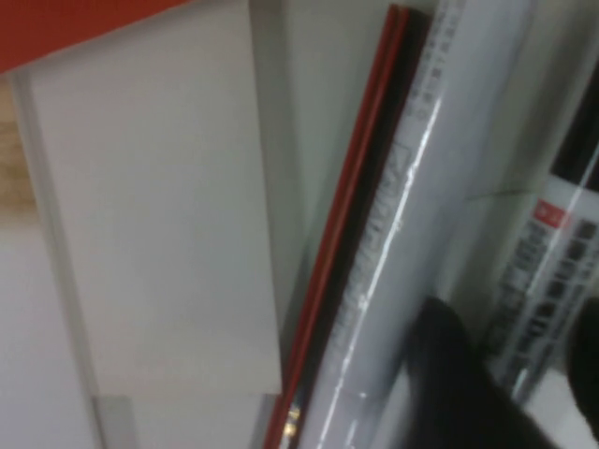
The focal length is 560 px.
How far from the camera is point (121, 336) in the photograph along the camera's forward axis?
131mm

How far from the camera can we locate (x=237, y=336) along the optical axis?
0.13 metres

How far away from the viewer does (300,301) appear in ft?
0.42

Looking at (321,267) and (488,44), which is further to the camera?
(321,267)

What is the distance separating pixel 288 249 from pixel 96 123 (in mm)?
47

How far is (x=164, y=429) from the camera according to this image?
0.462 feet

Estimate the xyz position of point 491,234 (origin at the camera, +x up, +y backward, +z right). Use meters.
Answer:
(-0.001, -0.120, 0.042)

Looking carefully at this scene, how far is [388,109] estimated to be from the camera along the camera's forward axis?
11.1 cm

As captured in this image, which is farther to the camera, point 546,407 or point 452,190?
point 546,407

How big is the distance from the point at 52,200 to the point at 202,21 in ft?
0.16

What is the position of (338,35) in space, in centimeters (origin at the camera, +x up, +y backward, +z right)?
(3.7, -10.6, 0.9)

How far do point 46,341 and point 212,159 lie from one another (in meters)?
0.06

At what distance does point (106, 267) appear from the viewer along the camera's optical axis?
0.12m

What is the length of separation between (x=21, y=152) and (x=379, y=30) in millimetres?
76

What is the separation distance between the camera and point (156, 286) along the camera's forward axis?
12.6cm

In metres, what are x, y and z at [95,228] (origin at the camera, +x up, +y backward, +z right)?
(0.000, -0.122, -0.042)

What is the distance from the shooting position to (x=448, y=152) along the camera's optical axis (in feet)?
0.32

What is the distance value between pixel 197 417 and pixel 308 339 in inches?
1.45

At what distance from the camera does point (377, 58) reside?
10.8 centimetres
